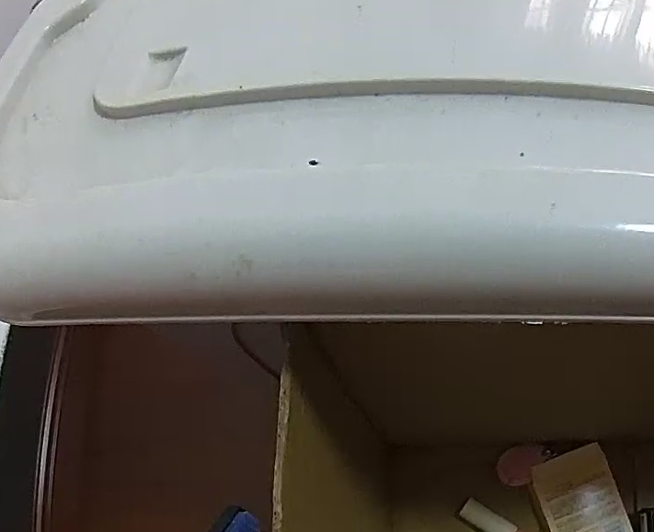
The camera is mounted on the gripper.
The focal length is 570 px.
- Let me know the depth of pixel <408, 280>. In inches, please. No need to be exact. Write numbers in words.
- Five inches
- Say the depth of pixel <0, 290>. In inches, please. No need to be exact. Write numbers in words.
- Six inches
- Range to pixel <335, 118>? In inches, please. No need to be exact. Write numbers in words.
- Six inches
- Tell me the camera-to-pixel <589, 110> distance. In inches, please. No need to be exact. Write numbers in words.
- Five inches
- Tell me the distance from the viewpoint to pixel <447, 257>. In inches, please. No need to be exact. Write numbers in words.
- Five inches
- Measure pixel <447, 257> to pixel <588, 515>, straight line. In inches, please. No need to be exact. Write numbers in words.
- Eleven inches
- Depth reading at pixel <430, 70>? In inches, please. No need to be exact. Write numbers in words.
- Six inches
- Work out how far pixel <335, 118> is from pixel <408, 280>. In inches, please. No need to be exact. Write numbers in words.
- Two inches
